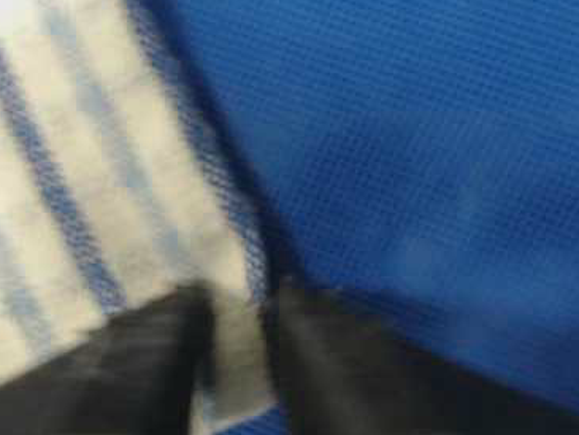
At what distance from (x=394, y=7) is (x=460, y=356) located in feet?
0.178

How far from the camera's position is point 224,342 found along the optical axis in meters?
0.175

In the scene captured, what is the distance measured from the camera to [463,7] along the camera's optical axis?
6.24 inches

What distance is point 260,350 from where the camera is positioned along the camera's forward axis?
17.5cm

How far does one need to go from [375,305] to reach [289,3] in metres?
0.049

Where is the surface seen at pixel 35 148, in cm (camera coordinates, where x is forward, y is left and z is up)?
(16.6, 4.1, 1.1)

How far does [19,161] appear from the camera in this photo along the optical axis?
16.7 cm

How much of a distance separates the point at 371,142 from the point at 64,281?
2.14 inches

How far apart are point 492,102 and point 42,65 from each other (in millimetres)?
71

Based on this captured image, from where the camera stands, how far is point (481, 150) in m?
0.159

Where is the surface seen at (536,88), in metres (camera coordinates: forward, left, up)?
(0.158, -0.037, 0.019)

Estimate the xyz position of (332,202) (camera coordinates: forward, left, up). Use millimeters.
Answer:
(162, -7, 2)

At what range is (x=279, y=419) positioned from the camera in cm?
17.4

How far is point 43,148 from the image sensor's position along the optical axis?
16.6 centimetres

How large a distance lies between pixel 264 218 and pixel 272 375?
28mm

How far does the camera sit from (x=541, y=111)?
6.22 inches

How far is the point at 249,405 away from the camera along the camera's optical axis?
17.5 cm
